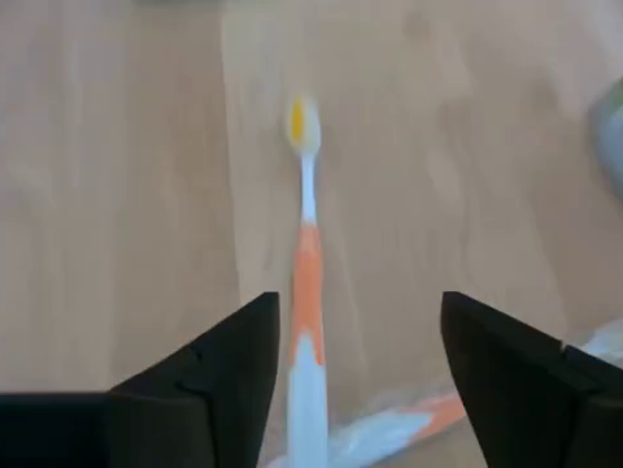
Compared with the jaws, the orange toothbrush at pixel (x=304, y=281) is off to the left.
The orange toothbrush at pixel (x=304, y=281) has a depth from the camera of 17.1 cm.
